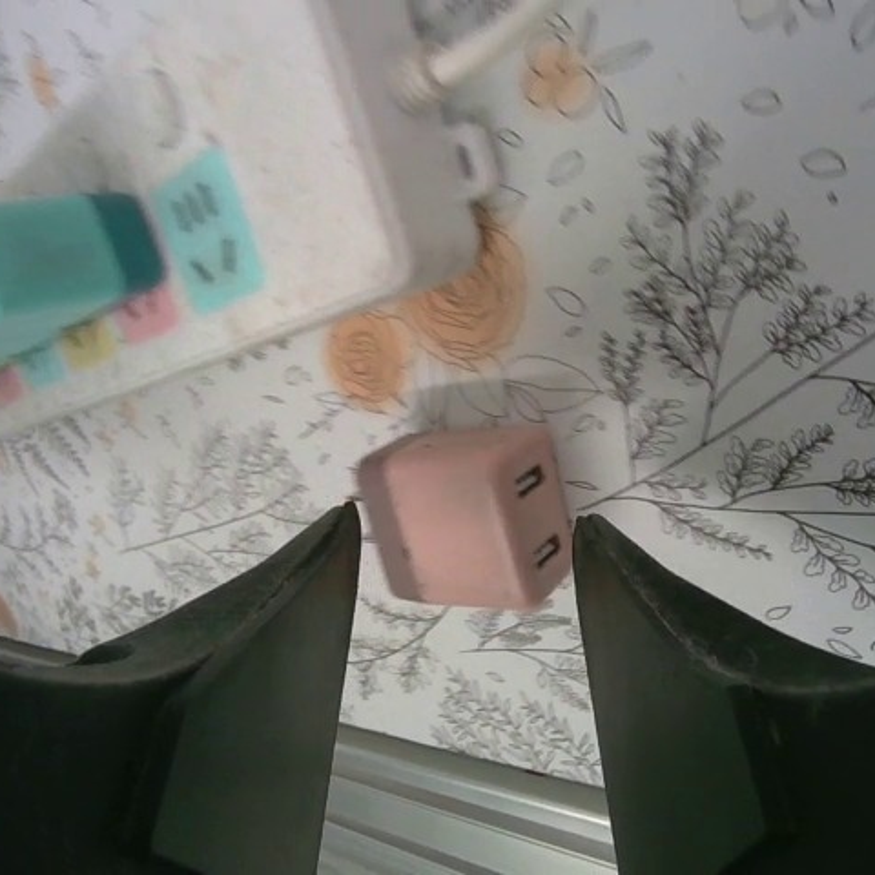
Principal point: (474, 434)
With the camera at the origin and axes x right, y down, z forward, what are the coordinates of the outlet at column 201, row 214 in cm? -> (-6.7, -5.4, 17.6)
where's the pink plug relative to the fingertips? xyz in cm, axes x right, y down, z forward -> (0.0, -0.2, 1.3)
